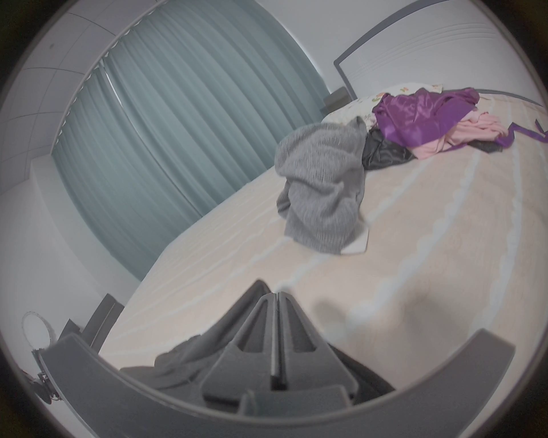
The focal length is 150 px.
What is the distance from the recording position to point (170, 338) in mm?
176

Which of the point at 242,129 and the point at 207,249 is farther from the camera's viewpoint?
the point at 242,129

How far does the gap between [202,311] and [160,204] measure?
1.566 m

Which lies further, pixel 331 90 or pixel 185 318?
pixel 331 90

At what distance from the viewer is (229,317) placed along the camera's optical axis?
112 millimetres

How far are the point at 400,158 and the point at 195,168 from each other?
1.430 metres

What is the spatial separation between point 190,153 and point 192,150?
3.6 cm

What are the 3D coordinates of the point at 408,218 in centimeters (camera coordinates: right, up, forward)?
(14.6, 0.1, 12.6)

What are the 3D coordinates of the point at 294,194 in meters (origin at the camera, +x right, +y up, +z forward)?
(0.026, 0.030, 0.180)

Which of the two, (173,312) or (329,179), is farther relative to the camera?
(173,312)

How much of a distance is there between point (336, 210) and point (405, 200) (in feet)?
0.341

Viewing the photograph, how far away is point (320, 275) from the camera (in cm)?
14.4

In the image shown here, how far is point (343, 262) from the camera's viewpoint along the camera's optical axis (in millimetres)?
139

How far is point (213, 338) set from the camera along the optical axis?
0.330ft

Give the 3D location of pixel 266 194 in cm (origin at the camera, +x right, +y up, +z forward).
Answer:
(-2.5, 8.2, 49.6)

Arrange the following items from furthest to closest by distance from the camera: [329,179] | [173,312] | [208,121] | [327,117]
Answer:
[208,121] > [327,117] > [173,312] > [329,179]

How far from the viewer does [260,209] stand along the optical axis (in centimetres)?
41.2

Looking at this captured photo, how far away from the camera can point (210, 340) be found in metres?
0.099

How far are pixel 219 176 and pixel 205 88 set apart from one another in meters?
0.808

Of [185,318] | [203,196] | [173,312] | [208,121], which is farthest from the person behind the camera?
[203,196]

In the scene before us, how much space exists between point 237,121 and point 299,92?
643 mm

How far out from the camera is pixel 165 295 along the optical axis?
326 millimetres

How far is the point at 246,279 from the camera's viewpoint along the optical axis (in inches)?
7.98
